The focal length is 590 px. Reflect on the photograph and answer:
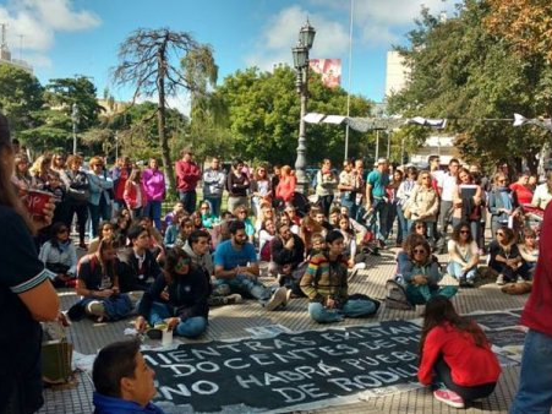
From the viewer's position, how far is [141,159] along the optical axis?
20.6 metres

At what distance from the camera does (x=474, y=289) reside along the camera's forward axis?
854 cm

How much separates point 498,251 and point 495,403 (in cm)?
519

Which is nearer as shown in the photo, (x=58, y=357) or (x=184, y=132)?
(x=58, y=357)

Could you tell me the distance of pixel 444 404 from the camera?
432cm

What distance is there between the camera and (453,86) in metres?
22.9

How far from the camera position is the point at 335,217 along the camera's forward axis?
398 inches

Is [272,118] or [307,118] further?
[272,118]

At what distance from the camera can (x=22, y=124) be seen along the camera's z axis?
5501 cm

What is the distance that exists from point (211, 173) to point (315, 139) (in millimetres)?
36841

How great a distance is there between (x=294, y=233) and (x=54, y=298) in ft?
24.6

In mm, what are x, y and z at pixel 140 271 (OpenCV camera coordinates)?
(-1745, 825, 7534)

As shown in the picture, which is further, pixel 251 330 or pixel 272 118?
pixel 272 118

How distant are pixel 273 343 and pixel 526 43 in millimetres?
12195

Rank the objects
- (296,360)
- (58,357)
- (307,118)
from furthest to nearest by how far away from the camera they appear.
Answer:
(307,118), (296,360), (58,357)

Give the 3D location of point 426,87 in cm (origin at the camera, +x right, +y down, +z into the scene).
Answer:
(626, -498, 2507)

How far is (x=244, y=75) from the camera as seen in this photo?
47.4m

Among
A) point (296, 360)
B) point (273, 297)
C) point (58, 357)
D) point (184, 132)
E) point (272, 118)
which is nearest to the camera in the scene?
point (58, 357)

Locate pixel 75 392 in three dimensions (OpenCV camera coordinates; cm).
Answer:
(-143, 132, 416)

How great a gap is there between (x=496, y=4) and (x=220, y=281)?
1199 centimetres

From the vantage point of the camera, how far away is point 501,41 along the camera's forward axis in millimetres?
18625

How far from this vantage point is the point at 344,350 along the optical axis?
5437 mm

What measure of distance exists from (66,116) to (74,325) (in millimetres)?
49812
